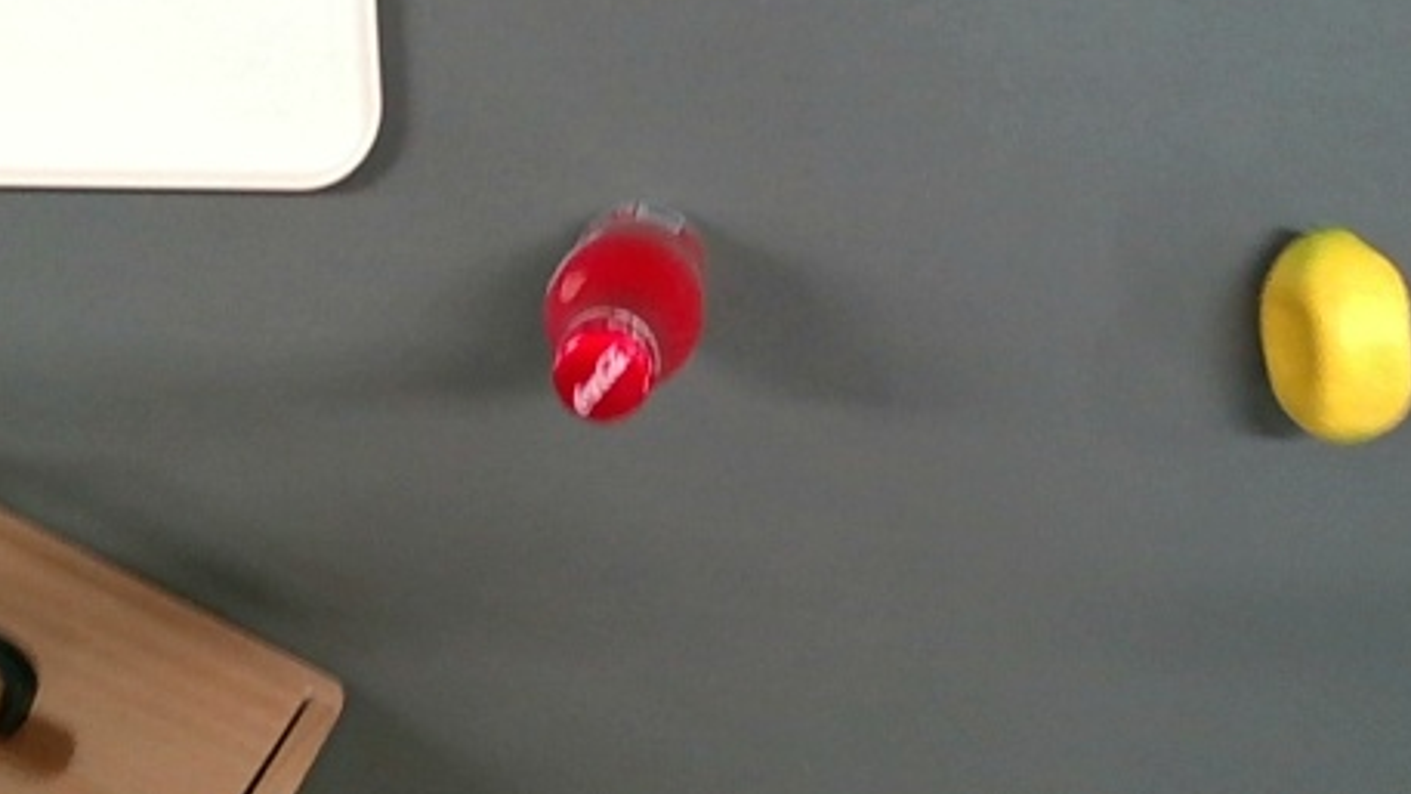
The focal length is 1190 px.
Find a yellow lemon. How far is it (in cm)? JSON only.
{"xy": [1338, 338], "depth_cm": 44.0}
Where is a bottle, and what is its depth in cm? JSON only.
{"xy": [625, 291], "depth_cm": 35.1}
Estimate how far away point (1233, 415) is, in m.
0.499
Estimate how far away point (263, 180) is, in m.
0.474
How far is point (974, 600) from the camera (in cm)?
52.8
